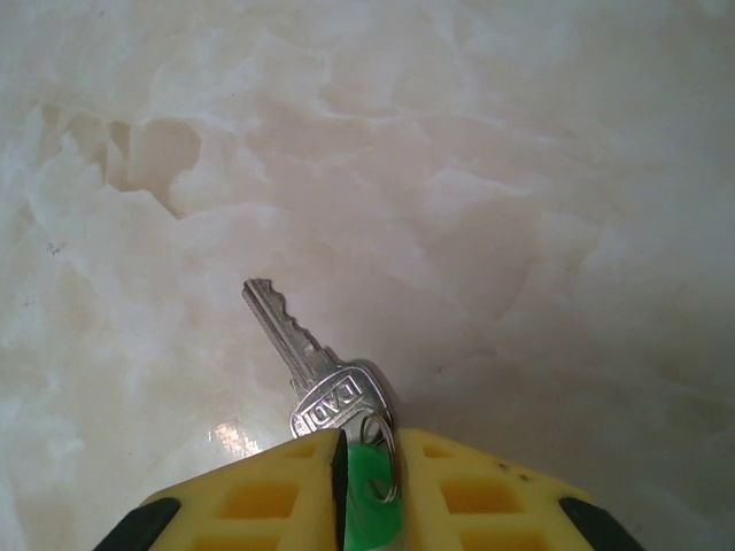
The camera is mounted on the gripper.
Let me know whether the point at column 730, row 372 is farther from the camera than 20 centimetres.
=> nope
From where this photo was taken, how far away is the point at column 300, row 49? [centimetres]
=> Roughly 12.3 centimetres from the viewpoint.
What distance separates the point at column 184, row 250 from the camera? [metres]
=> About 0.128 metres.
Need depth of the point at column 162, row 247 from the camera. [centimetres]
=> Depth: 13.1 centimetres.
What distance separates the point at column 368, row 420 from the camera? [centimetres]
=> Approximately 10.2 centimetres.
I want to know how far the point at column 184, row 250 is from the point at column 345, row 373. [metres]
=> Straight line: 0.060 metres.
